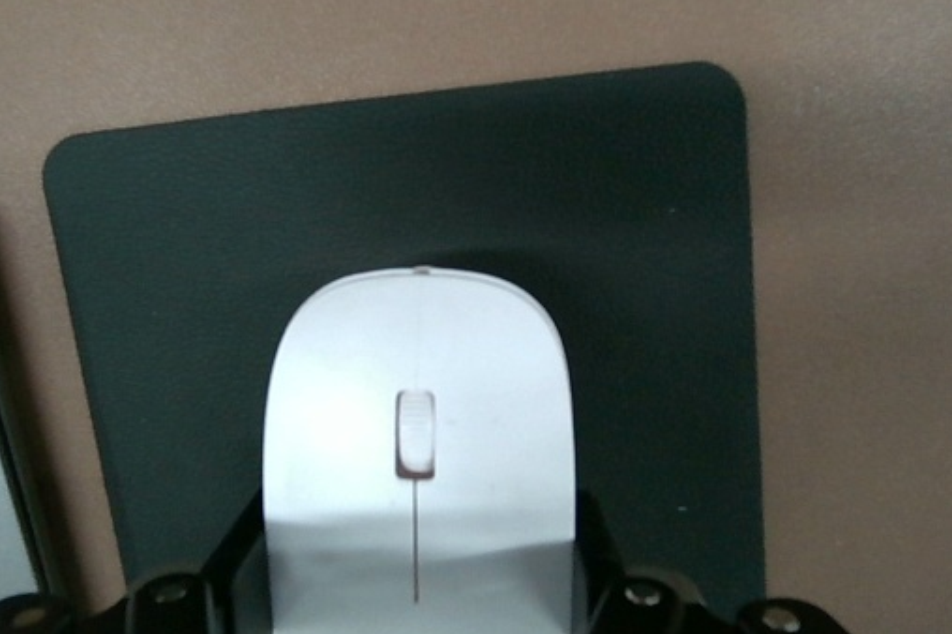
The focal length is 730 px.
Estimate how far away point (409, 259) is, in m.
0.17
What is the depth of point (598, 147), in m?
0.17
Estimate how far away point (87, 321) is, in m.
0.17
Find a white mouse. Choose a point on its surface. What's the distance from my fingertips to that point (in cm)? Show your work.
Where the fingertips would meet: at (425, 549), depth ≈ 16.4 cm
White mouse: at (420, 486), depth ≈ 12.5 cm
Forward = object depth - fingertip depth = 12.5 - 16.4 = -3.9 cm
Right of the fingertips ≈ 0.2 cm
Down from the fingertips ≈ -2.6 cm
Total distance = √(forward² + right² + down²) = √((-3.9)² + 0.2² + (-2.6)²) = 4.7 cm
